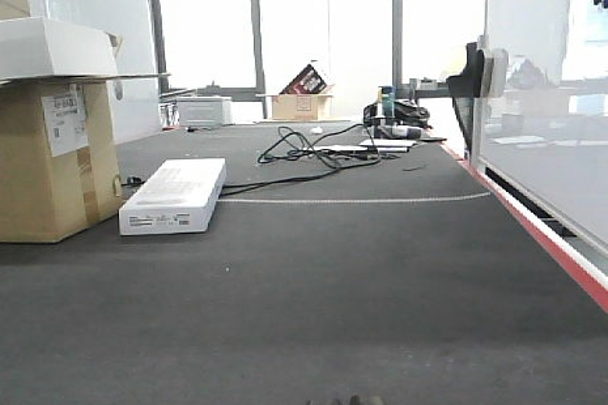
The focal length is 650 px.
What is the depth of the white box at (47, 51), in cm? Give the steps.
True size ~ 7.7 cm
Edges: (46, 18), (48, 75)
Size in the image = sqrt((48 - 46)**2 + (75 - 18)**2) = 57 px
Distance from the camera = focal length * true size / size in the image = 650 * 7.7 / 57 = 87.8 cm
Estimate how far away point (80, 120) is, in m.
1.075
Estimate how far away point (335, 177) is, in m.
1.622
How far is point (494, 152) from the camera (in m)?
1.554
